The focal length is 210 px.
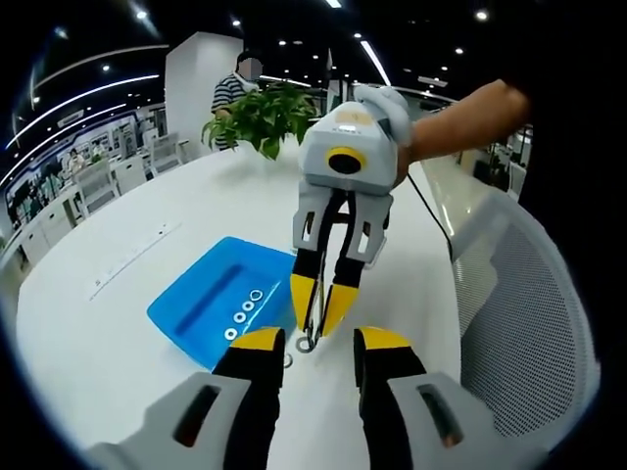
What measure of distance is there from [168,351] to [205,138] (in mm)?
679

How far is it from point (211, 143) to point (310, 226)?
58.8cm

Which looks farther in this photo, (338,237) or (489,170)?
(489,170)

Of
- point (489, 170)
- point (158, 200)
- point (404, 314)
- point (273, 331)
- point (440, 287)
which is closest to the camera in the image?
point (273, 331)

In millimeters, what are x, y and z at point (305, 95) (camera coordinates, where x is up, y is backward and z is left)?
(510, -622, 46)

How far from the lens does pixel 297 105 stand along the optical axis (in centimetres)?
60.4

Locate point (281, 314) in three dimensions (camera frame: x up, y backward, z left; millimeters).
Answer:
(-98, -244, 45)

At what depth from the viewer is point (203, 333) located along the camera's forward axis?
205 millimetres

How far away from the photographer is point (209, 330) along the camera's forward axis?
210 mm

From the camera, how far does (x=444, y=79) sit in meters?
3.44

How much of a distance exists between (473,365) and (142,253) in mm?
606

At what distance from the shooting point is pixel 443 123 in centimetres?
19.9

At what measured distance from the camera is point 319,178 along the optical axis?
167mm

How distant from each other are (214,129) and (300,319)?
66.5 cm

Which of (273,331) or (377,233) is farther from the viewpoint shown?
(377,233)

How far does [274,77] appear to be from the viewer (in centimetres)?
396.9

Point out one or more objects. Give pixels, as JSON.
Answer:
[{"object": "loose washer", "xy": [306, 344]}]

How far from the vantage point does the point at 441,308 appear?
0.805ft
